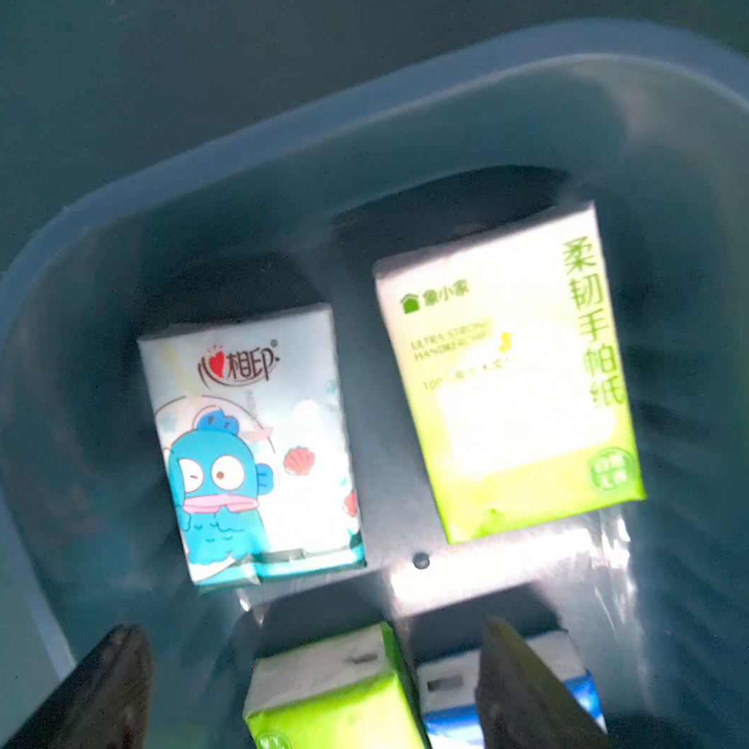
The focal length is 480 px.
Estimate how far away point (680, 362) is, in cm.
11.4
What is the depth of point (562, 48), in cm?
7.8
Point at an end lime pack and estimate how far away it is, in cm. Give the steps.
Pixel: (496, 306)
Opposite edges: (481, 233), (549, 520)
Apparent span = √((549 − 481)² + (520 − 233)²) = 295 px
Real span ≈ 7.5 cm
Depth = focal length × real span ÷ apparent span = 480 × 7.5 ÷ 295 = 12.2 cm
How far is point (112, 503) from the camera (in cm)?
12.9
